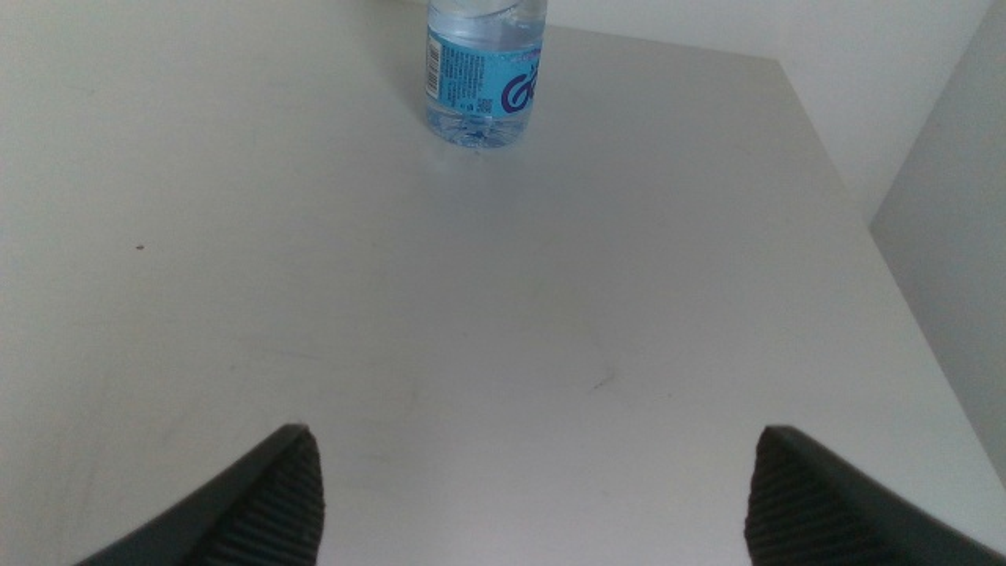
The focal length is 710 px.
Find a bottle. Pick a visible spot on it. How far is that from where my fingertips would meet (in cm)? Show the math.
Where the fingertips would meet: pixel (536, 478), depth ~ 11.9 cm
Bottle: pixel (483, 40), depth ~ 38.2 cm
Ahead = object depth - fingertip depth = 38.2 - 11.9 = 26.3 cm
Right of the fingertips ~ -1.2 cm
Down from the fingertips ~ -16.4 cm
Total distance = sqrt(ahead**2 + right**2 + down**2) = sqrt(26.3**2 + (-1.2)**2 + (-16.4)**2) = 31.0 cm
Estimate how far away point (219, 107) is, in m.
0.440
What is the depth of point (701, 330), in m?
0.336
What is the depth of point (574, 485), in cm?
25.9
